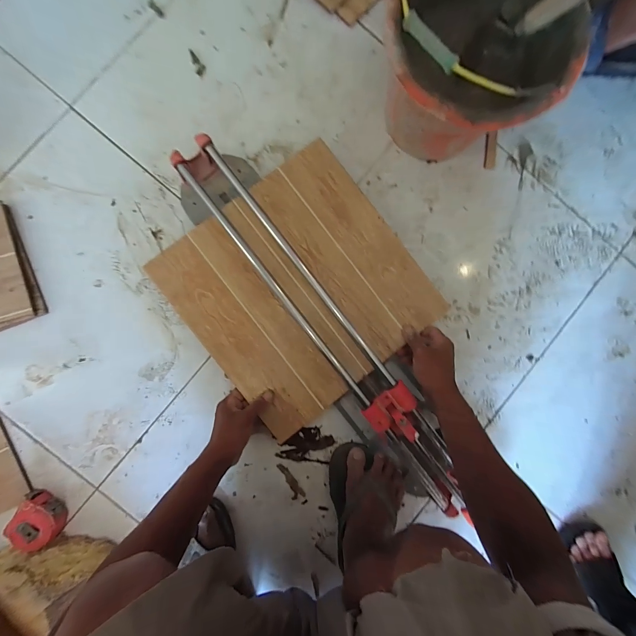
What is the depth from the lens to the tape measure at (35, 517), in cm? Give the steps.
Opposite edges: (53, 494), (16, 550)
Real size across the view ≈ 11.4 cm
Apparent size = √((53 − 16)² + (550 − 494)²) = 67 px
Focal length ≈ 300 px
Depth = focal length × real size / apparent size = 300 × 11.4 / 67 = 51.0 cm
